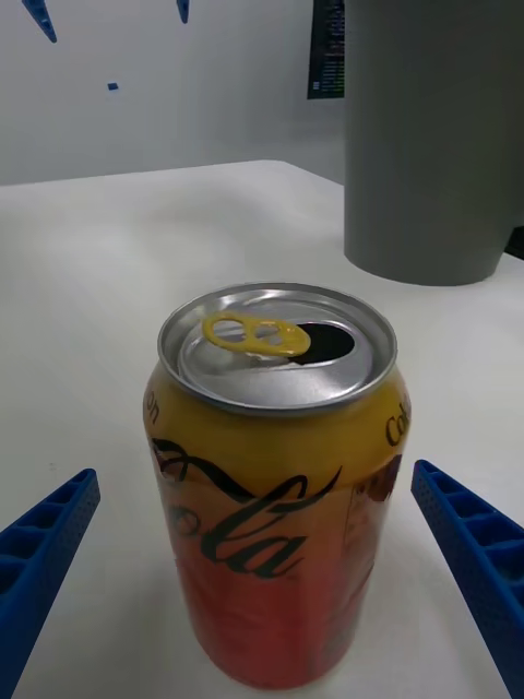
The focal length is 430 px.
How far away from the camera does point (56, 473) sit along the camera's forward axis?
216 millimetres

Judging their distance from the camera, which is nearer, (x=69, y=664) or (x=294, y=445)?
(x=294, y=445)

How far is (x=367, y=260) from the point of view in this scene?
426 millimetres

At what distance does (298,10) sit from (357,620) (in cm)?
163.9

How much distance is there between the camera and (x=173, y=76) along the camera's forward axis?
1325 mm

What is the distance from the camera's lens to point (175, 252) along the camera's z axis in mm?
483

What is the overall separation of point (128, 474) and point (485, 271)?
0.37m

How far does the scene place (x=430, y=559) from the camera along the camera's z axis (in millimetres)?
180

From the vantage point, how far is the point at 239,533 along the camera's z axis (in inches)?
3.55

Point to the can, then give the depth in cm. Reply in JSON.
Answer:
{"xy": [272, 482], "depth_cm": 8.1}

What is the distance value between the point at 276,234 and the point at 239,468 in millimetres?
484

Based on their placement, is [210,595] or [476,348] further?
[476,348]

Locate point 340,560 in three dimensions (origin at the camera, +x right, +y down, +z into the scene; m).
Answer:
(0.019, 0.049, 0.101)

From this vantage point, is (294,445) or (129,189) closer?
(294,445)

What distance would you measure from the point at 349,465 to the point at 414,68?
336 millimetres

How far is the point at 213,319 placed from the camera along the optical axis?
104mm

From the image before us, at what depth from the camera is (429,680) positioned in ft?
0.47

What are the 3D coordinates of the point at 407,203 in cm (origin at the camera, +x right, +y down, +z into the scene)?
(13.0, -12.9, 36.9)
